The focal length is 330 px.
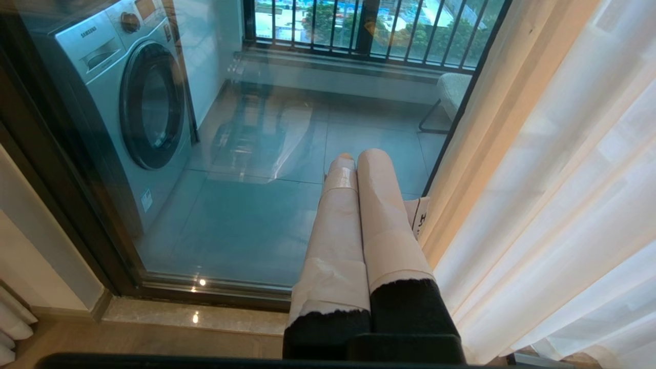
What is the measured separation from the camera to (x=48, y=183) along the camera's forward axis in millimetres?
758

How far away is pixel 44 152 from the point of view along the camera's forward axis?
2.288 feet

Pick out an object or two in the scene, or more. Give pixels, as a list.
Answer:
- thin white sheer [564,204]

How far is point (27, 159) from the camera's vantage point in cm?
70.9

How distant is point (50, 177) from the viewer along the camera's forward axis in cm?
74.8

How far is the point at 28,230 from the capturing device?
78.2 centimetres

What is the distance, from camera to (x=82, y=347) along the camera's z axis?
1.058 m
